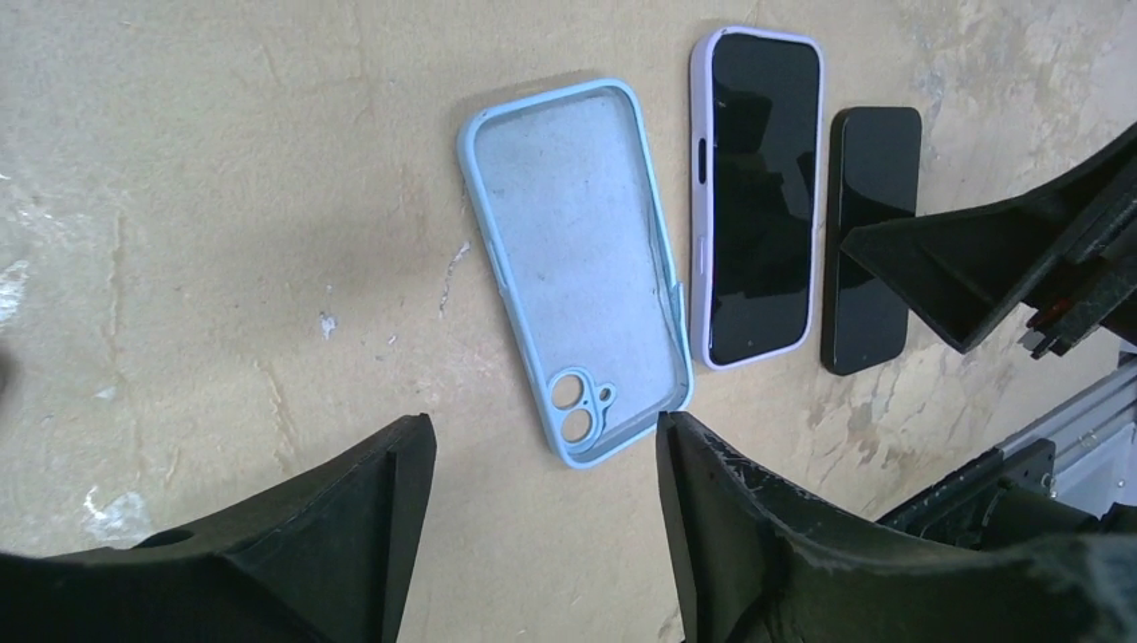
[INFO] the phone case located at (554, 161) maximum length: 15.1 centimetres
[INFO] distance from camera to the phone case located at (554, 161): 22.4 centimetres
